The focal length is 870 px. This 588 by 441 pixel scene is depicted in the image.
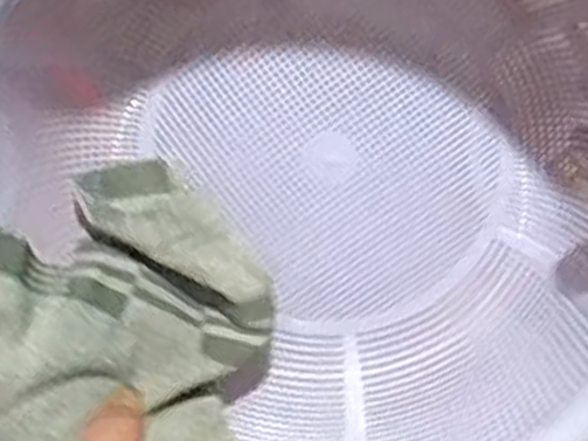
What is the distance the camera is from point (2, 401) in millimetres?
426

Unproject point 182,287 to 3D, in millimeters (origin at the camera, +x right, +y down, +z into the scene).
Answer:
(-55, 34, 479)

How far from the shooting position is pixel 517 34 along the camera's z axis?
1.529 ft

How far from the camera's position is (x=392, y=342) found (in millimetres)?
531

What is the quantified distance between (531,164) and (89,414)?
26.6cm

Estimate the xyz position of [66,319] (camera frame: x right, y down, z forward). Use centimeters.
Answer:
(-10.3, 4.5, 43.9)

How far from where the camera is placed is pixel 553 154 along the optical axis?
1.596ft

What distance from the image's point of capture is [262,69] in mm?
508

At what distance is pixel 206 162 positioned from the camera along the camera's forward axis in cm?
52.0

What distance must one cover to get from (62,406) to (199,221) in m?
0.107

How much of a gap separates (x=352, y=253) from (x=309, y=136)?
76 mm

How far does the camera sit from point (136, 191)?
511 millimetres

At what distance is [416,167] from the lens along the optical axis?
1.692 feet

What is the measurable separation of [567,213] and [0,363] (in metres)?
0.300

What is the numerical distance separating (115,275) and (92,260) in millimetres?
13

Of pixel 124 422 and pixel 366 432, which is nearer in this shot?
pixel 124 422

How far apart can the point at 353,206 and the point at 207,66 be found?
0.119 metres

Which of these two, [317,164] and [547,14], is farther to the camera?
[317,164]

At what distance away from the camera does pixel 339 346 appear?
21.06 inches

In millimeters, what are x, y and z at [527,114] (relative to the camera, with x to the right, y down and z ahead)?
(135, -61, 485)
